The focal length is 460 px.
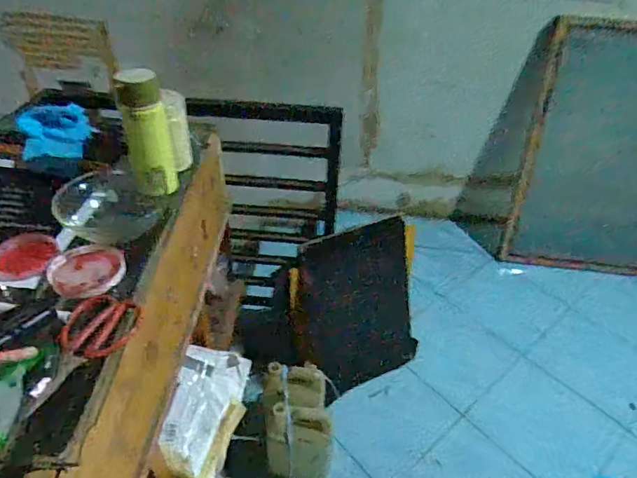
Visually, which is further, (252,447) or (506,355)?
(506,355)

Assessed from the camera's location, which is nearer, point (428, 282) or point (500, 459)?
point (500, 459)

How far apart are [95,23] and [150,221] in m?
0.805

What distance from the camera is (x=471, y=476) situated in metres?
1.385

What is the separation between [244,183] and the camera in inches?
56.15

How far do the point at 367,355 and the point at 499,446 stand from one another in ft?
1.607

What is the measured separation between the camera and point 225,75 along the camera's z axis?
1.327 meters

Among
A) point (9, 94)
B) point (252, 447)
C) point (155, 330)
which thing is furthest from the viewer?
point (252, 447)

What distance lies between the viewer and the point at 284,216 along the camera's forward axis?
1456 mm

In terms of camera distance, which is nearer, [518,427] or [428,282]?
[518,427]

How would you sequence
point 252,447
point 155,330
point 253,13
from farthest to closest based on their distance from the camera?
point 252,447, point 253,13, point 155,330

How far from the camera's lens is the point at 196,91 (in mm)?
1347

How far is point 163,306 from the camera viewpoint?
29.03 inches

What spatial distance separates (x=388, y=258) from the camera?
159.5 cm

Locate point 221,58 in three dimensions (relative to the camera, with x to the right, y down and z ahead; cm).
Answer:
(-27.1, -50.5, 128.8)

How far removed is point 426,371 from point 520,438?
34.5 cm

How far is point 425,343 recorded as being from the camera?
1649mm

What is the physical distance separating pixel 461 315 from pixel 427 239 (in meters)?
0.287

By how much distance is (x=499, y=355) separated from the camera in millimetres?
1510

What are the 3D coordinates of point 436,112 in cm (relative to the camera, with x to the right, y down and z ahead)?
(34.9, -37.2, 135.4)

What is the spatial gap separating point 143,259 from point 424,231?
3.778 feet

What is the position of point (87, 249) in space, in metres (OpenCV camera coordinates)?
(-0.348, 0.015, 0.694)

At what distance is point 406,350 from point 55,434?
1287 mm
